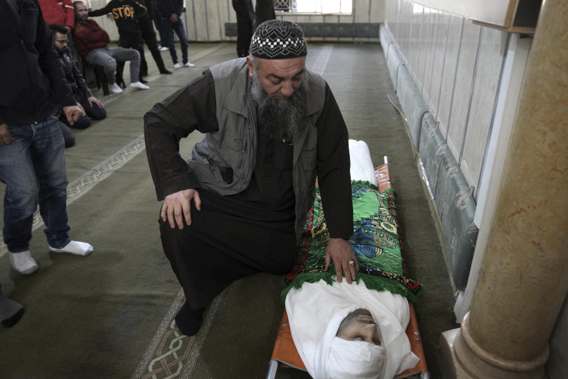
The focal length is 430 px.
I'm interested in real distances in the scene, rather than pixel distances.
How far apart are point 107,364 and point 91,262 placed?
30.7 inches

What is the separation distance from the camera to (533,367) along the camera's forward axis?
1391 mm

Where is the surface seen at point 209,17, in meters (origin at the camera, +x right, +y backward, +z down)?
(-1.84, -10.61, -4.24)

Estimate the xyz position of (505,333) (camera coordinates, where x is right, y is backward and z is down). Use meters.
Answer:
(0.71, -1.37, 0.46)

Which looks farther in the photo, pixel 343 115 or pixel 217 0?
pixel 217 0

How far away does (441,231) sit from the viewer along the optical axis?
2.43 metres

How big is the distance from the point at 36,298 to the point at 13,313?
16 centimetres

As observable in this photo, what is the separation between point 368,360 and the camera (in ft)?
4.49

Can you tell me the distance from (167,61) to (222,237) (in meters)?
7.33

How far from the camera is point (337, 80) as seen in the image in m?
6.47

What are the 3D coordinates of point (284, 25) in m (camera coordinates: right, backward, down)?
(0.00, -1.63, -0.62)

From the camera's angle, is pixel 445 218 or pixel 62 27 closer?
pixel 445 218

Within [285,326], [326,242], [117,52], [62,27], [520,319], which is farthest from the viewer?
[117,52]

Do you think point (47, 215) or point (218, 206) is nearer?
point (218, 206)

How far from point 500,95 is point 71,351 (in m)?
2.02

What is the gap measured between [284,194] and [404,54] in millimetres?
4127

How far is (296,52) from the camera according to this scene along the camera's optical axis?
1.60 meters

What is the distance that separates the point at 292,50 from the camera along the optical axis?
159 centimetres

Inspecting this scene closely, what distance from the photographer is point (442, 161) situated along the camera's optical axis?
2.44 m

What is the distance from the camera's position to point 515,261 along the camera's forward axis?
1.25 metres

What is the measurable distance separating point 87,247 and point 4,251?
51cm

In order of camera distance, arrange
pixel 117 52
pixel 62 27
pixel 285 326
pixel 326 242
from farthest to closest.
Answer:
pixel 117 52 → pixel 62 27 → pixel 326 242 → pixel 285 326

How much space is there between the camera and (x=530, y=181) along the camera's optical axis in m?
1.14
